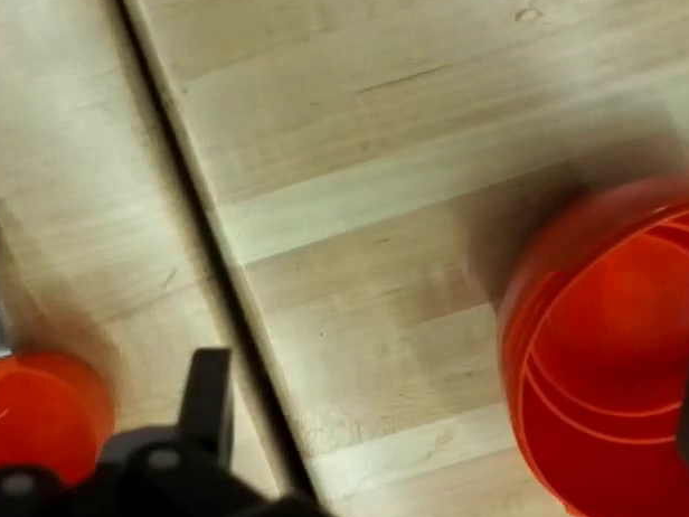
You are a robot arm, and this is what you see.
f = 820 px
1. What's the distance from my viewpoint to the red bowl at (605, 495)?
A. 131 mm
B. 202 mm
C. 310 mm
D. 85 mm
C. 310 mm
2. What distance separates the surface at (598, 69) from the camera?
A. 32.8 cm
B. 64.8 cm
A. 32.8 cm
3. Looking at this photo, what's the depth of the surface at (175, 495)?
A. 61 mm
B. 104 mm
B. 104 mm
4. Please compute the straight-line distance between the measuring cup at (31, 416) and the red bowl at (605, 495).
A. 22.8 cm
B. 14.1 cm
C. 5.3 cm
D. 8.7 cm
A. 22.8 cm
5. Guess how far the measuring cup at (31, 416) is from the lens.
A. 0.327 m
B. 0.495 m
A. 0.327 m
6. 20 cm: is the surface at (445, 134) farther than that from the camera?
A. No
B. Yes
B. Yes
